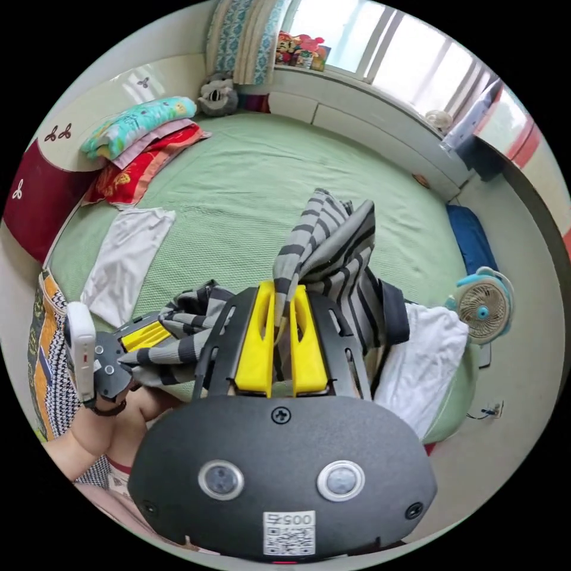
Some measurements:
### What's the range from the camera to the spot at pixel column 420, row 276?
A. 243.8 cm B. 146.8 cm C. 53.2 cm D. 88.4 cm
C

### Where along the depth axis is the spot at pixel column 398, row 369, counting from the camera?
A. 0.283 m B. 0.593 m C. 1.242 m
A

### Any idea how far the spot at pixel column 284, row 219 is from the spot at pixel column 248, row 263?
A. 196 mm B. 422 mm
A

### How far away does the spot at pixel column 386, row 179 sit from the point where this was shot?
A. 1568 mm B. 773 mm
B

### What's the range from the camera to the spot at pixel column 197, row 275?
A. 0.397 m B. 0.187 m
A

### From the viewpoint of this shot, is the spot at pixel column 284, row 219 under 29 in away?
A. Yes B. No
A

